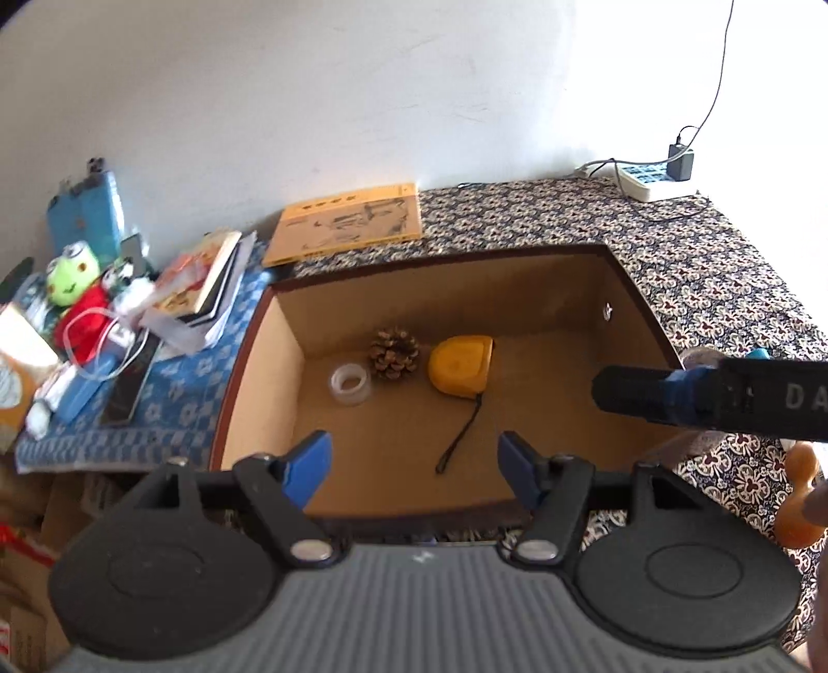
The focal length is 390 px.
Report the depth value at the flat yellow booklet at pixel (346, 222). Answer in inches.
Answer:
Approximately 23.0 inches.
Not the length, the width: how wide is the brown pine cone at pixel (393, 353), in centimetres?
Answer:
Maybe 4.7 centimetres.
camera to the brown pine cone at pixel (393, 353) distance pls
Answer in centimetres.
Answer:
I'd estimate 35.0 centimetres.
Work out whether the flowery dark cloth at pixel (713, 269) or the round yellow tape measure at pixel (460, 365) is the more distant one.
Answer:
The flowery dark cloth, it's more distant.
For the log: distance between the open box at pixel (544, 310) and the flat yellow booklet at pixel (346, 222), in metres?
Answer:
Straight line: 0.361 metres.
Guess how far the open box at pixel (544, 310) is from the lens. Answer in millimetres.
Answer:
366 millimetres from the camera.
